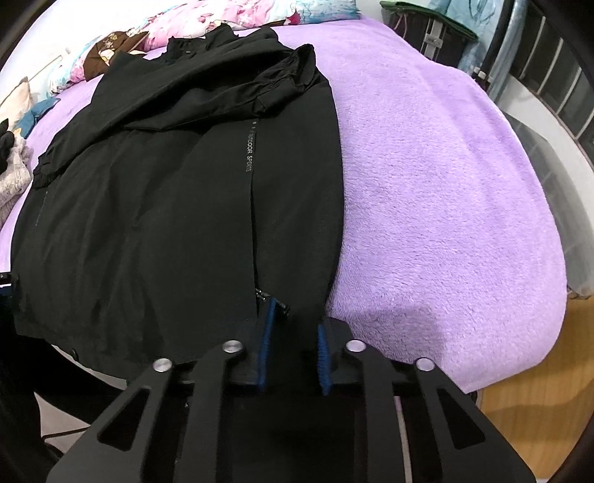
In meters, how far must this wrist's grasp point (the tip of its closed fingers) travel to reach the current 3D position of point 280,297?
0.012

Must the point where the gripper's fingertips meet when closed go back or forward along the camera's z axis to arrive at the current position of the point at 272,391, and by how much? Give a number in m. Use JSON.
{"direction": "back", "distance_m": 0.022}

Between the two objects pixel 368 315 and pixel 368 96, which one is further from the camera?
pixel 368 96

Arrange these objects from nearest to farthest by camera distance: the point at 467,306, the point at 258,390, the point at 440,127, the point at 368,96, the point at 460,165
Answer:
the point at 258,390 → the point at 467,306 → the point at 460,165 → the point at 440,127 → the point at 368,96

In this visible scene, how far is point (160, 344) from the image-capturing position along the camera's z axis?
0.447 ft

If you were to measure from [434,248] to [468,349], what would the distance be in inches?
2.73

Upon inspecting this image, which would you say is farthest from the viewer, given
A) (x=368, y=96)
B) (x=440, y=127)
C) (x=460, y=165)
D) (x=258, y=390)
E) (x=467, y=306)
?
(x=368, y=96)

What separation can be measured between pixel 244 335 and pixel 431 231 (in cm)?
12.9

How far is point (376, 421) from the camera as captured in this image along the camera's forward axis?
4.5 centimetres

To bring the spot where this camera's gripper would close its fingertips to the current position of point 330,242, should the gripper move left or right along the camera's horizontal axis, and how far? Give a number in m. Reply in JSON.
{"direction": "right", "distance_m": 0.023}

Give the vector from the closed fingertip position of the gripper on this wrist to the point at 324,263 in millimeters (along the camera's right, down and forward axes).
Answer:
(18, -28, 6)

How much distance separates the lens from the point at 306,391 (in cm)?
10.5

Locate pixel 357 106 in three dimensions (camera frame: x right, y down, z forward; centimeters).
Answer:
(6.9, -15.0, 20.2)

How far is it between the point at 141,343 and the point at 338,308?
145 millimetres

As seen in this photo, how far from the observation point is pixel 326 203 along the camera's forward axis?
0.493ft

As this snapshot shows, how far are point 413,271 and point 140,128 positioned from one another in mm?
344

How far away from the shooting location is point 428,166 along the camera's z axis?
0.153 meters

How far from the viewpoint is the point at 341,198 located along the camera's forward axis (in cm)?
15.0

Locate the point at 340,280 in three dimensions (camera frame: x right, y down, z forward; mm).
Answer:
(28, 19, 131)

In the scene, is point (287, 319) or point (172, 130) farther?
point (172, 130)

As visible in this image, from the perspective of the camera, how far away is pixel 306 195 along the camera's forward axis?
15.5 cm

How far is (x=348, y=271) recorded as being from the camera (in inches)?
5.18

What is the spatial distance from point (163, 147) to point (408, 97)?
294 mm

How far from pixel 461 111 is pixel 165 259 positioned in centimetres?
34.1

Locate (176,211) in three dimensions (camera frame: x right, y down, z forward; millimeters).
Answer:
(-93, -29, 167)

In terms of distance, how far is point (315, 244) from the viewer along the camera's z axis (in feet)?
0.461

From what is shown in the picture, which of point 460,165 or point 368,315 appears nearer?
point 368,315
